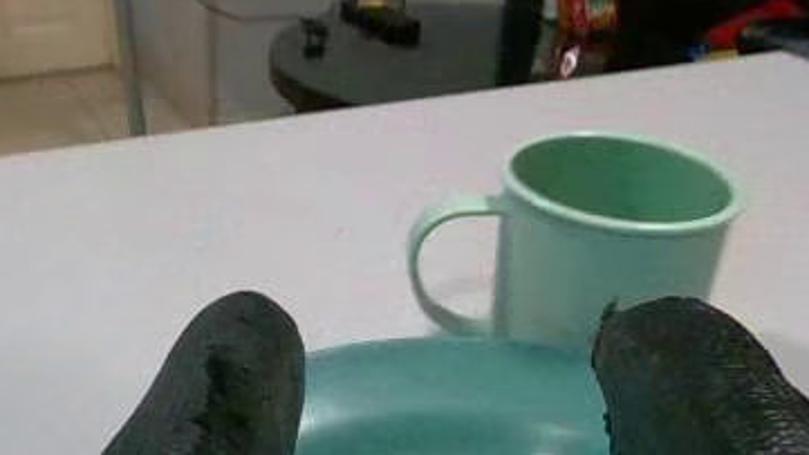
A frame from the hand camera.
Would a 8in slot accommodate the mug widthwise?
Yes
